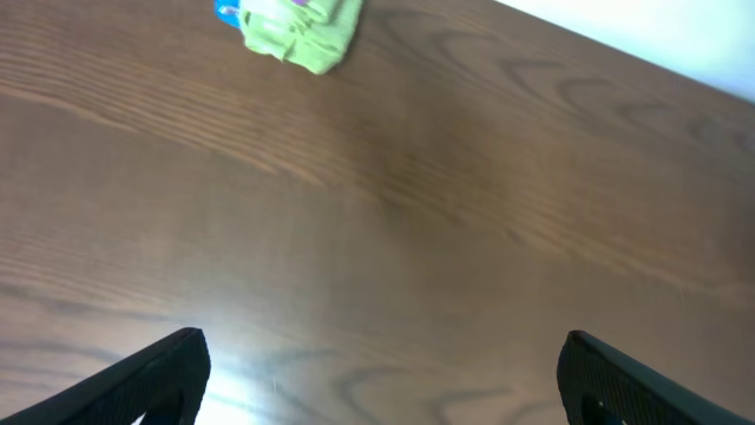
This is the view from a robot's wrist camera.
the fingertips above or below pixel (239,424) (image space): above
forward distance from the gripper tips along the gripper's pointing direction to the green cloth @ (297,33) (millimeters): 404
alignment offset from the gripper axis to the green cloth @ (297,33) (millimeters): 94 to the left, 64 up
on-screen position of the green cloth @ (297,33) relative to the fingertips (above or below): above
